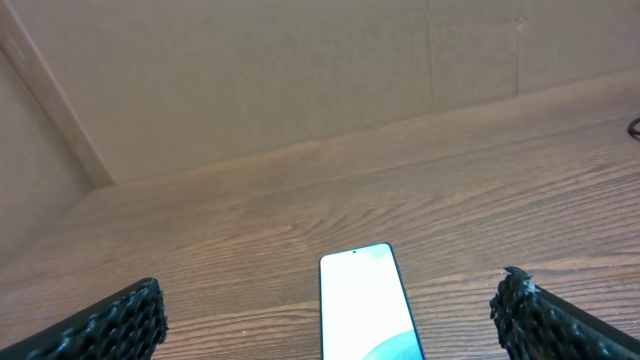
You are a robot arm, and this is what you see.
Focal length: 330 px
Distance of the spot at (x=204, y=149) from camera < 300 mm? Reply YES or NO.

NO.

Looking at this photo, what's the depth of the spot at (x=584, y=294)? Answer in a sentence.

The spot at (x=584, y=294) has a depth from the camera of 244 mm.

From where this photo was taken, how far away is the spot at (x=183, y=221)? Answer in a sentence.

The camera depth at the spot at (x=183, y=221) is 483 mm.

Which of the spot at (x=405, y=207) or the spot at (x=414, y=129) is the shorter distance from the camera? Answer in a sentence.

When the spot at (x=405, y=207) and the spot at (x=414, y=129) are compared by distance to the camera, the closer is the spot at (x=405, y=207).

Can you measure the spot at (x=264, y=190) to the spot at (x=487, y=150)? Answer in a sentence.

Taking depth into account, the spot at (x=264, y=190) and the spot at (x=487, y=150) are 326 mm apart.

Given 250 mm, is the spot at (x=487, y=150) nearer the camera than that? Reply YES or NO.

NO.

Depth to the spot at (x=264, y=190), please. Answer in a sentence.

Seen from the camera, the spot at (x=264, y=190) lies at a depth of 502 mm.

